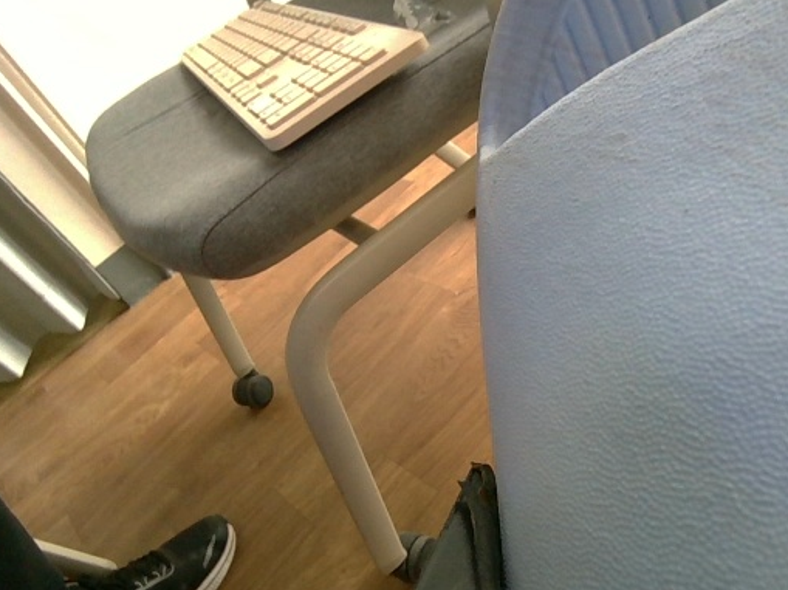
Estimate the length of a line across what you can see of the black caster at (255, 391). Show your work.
Real size ≈ 5.5 cm
Edge pixels: (235, 381), (269, 399)
Size in pixels = √((269 - 235)² + (399 - 381)²) = 38 px
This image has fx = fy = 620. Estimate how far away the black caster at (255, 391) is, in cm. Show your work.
Distance from the camera = focal length × real size / size in pixels = 620 × 5.5 / 38 = 89.7 cm
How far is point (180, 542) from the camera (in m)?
0.746
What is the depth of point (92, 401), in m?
1.168
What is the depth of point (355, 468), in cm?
54.2
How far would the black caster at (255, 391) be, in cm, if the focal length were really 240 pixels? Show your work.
Distance from the camera = focal length × real size / size in pixels = 240 × 5.5 / 38 = 34.7 cm
